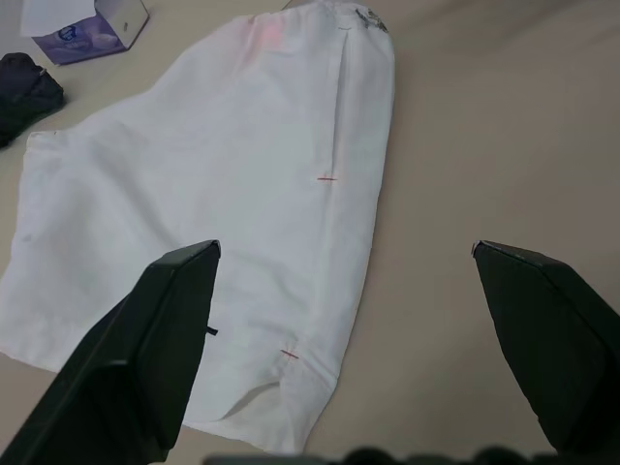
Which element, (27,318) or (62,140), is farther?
(62,140)

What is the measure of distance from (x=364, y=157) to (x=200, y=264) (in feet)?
0.60

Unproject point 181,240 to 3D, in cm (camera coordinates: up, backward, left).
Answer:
(-0.4, -25.4, 8.6)

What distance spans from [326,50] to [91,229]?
0.22 m

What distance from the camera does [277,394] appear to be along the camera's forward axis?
187 mm

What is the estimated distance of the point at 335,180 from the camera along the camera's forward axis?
0.784 feet

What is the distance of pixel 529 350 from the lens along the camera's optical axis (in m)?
0.08

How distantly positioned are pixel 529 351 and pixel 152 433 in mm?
76

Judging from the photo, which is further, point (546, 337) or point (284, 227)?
point (284, 227)

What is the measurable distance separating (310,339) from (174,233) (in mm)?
124

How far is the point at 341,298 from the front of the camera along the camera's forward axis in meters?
0.21

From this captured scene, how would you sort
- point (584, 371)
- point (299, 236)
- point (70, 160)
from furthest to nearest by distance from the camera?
point (70, 160) → point (299, 236) → point (584, 371)

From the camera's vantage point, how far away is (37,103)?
42.1 cm

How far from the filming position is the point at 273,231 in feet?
0.80

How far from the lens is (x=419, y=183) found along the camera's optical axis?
0.24 meters

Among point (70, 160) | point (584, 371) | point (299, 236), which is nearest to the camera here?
point (584, 371)

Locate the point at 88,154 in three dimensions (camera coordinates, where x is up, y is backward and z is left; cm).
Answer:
(6.6, -30.6, 18.0)

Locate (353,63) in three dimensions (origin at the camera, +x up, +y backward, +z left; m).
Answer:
(0.124, -0.272, -0.032)

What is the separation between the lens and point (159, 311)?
6.5 centimetres

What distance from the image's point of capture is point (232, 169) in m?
0.28

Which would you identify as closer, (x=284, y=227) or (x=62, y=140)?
(x=284, y=227)

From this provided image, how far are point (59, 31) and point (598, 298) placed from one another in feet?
1.99

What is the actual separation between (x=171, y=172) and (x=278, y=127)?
89 mm
